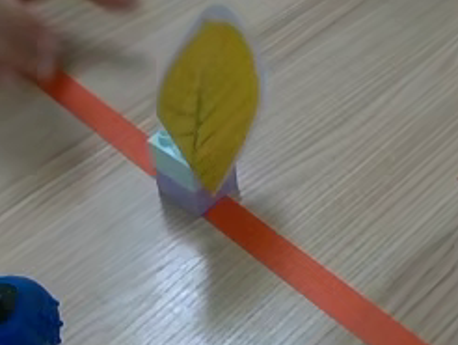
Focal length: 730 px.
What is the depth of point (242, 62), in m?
0.347
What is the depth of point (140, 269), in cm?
38.0
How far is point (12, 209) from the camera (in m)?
0.407
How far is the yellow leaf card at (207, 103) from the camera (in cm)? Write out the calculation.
Real size ≈ 6.3 cm
Edges: (181, 152), (245, 34)
Size in the image = √((245 - 181)² + (152 - 34)²) = 134 px
Depth = focal length × real size / size in the image = 730 × 6.3 / 134 = 34.3 cm
